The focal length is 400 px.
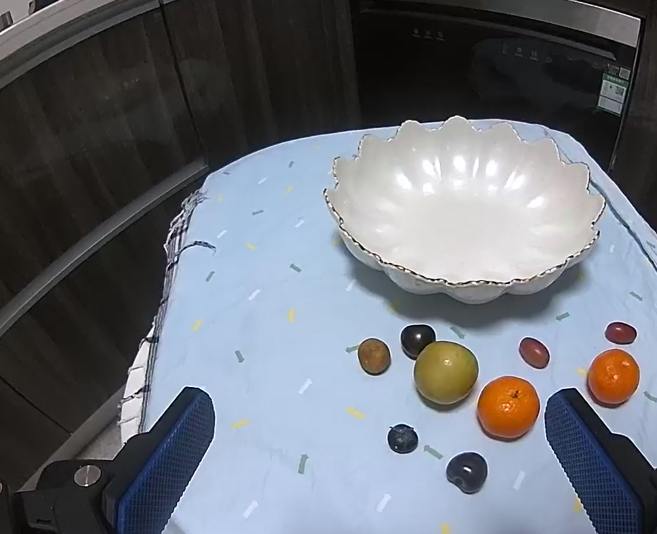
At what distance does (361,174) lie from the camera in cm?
45.0

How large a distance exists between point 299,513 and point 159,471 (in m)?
0.209

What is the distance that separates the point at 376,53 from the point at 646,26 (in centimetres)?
55.9

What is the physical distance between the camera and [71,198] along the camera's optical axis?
1.874ft

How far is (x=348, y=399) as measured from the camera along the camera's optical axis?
30.4 cm

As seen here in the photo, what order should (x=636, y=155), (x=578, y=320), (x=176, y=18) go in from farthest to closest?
(x=176, y=18) → (x=636, y=155) → (x=578, y=320)

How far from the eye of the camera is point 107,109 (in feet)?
1.814

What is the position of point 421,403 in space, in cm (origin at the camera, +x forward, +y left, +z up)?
(29.0, -7.0, -10.5)

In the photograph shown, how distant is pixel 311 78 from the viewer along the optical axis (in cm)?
83.2

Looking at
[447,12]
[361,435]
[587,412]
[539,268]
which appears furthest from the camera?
[447,12]

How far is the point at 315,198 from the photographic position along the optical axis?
19.73 inches

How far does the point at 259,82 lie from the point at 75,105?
0.374 metres

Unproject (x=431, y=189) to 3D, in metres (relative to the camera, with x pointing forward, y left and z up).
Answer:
(0.469, -0.123, 0.095)

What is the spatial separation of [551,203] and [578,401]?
37.5 centimetres

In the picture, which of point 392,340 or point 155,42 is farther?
point 155,42

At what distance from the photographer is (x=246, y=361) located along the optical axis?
34.3 cm

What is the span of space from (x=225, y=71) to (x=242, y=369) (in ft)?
1.915

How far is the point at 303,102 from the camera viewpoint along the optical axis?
850mm

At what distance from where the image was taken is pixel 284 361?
0.338 m

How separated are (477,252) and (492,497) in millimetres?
240

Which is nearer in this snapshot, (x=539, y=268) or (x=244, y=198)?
(x=539, y=268)

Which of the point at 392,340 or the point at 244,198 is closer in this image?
the point at 392,340

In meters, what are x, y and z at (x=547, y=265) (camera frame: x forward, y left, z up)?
(0.344, -0.209, 0.002)
